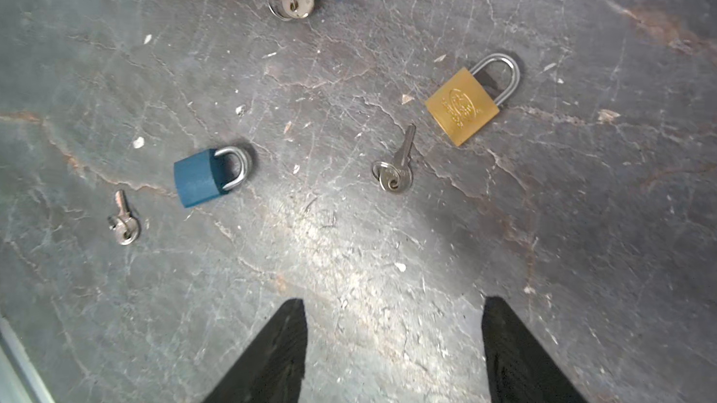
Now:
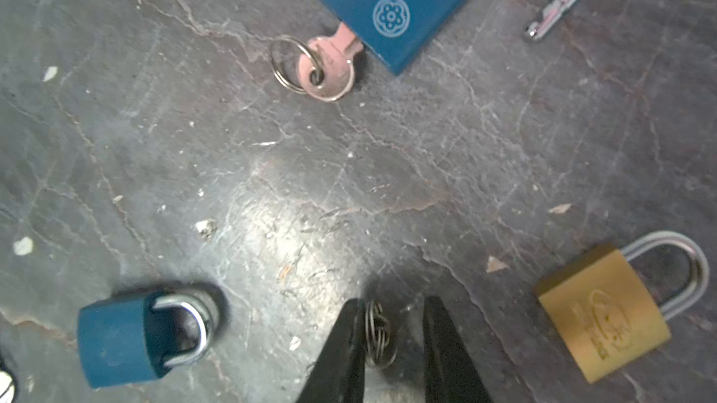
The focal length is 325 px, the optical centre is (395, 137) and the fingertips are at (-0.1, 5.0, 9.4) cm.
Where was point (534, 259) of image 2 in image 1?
[428, 91]
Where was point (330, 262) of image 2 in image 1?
[312, 117]
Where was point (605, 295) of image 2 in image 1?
[457, 90]
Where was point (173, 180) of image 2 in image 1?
[221, 86]
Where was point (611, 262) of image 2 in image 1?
[460, 73]
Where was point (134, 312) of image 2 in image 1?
[204, 158]
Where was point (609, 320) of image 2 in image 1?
[461, 104]
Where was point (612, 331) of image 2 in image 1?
[464, 111]
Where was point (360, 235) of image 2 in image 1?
[328, 97]
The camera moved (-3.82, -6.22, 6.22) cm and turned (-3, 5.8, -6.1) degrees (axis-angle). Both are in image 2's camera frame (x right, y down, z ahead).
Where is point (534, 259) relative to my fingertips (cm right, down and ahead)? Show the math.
Match in image 1: (428, 91)
Lens distortion: small
With the camera's turn undone = (428, 91) rotated by (3, -5.8, 6.1) degrees = (401, 76)
Parallax in y = 76 − 259 = -183 px
Pixels from centre = 76 − 137 = -61 px
Depth = (focal length × move down − pixels from centre × move ahead) / parallax = (325 × (-6.22) − (-61) × 6.22) / (-183) = (-2021.5 − (-379.42)) / (-183) = -1642.08 / (-183) = 9.0 cm
Right of the camera ≈ 3.9 cm
Down from the camera ≈ 3.2 cm
From the fingertips = (right, down, depth) − fingertips = (3.9, 3.2, 9.0) − (-0.1, 5.0, 9.4) = (4.0, -1.8, -0.4) cm
Is that point where the fingertips would close? no
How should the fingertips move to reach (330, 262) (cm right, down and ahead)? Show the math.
Match in image 1: (312, 117)
Lens distortion: small
With the camera's turn undone = (312, 117) rotated by (3, -5.8, 6.1) degrees = (279, 88)
Parallax in y = 88 − 262 = -174 px
Pixels from centre = 88 − 137 = -49 px
Depth = (focal length × move down − pixels from centre × move ahead) / parallax = (325 × (-6.22) − (-49) × 6.22) / (-174) = (-2021.5 − (-304.78)) / (-174) = -1716.72 / (-174) = 9.9 cm
Right of the camera ≈ -2.0 cm
Down from the camera ≈ 3.6 cm
From the fingertips = (right, down, depth) − fingertips = (-2.0, 3.6, 9.9) − (-0.1, 5.0, 9.4) = (-1.9, -1.4, 0.5) cm
Is that point where the fingertips would close? maybe
